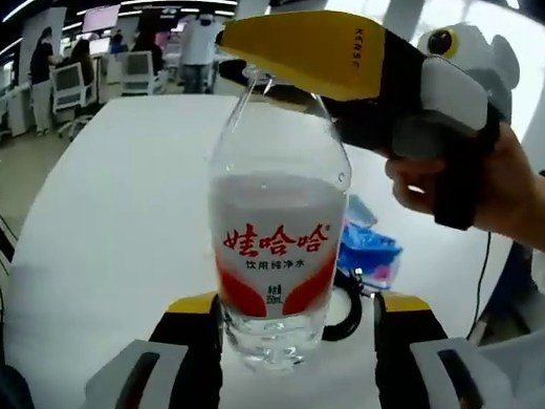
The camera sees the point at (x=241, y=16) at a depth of 4.0 metres.
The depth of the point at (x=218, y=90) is 2.7 metres.
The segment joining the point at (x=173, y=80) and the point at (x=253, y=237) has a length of 3.2 metres.
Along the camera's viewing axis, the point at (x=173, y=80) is 2.4 metres out.
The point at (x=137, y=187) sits 0.4 metres from the camera.
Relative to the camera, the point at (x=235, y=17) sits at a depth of 4.0 metres.
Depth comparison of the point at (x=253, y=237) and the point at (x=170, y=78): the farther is the point at (x=170, y=78).
